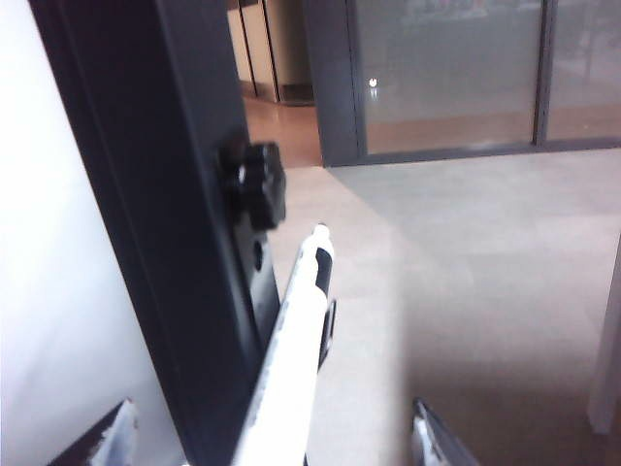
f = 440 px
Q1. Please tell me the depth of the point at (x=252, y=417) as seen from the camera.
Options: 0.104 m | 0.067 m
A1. 0.104 m

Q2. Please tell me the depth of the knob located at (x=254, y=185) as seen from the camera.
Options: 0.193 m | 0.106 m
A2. 0.106 m

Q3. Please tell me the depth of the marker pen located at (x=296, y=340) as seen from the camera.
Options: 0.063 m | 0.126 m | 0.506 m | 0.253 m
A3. 0.126 m

